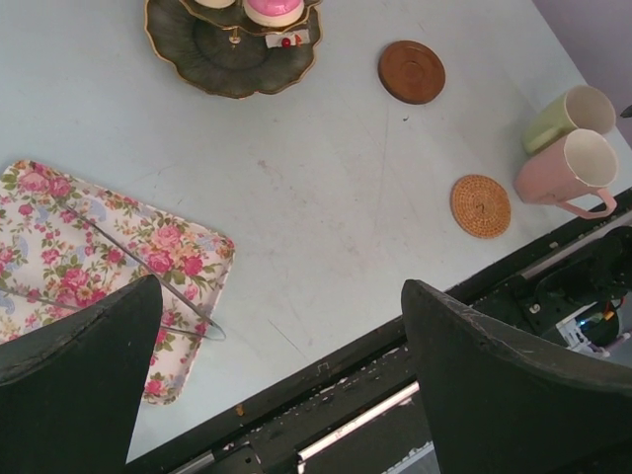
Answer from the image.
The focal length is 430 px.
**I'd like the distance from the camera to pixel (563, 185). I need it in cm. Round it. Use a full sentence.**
The depth of pixel (563, 185) is 59 centimeters.

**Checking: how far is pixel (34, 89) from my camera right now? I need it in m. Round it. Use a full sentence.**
Measured from the camera, pixel (34, 89) is 0.53 meters away.

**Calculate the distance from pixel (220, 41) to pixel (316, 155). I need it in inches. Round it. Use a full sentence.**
Between pixel (220, 41) and pixel (316, 155), the distance is 9 inches.

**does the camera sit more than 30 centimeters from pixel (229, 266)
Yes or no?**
yes

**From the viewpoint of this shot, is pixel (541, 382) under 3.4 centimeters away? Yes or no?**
no

